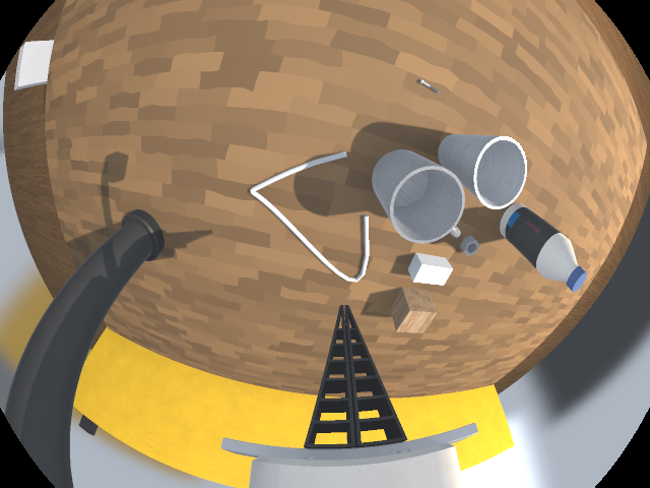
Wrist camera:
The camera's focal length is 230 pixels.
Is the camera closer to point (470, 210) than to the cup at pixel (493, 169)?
No
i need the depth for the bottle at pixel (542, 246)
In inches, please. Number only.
7
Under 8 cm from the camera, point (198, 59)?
No
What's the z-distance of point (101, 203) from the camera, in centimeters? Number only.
26
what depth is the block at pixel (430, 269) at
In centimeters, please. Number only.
29
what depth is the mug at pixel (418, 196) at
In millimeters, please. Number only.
259
